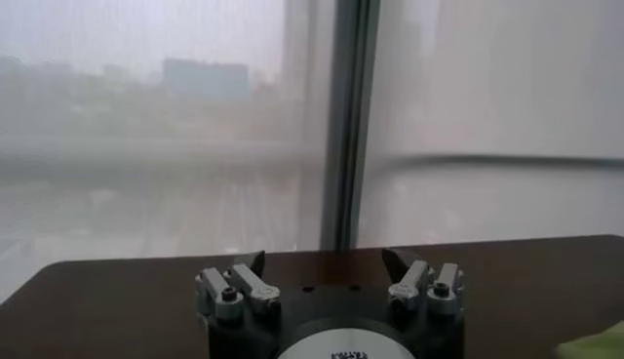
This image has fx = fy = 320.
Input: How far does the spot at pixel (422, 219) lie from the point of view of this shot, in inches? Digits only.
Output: 26.3
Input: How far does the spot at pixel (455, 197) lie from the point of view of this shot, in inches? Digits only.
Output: 26.5
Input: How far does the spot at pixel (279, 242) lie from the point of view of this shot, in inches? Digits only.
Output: 24.9
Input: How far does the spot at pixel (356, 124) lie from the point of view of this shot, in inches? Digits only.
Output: 22.7
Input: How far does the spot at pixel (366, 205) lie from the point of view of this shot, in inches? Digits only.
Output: 24.7
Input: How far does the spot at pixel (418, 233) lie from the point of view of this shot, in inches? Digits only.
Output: 26.6
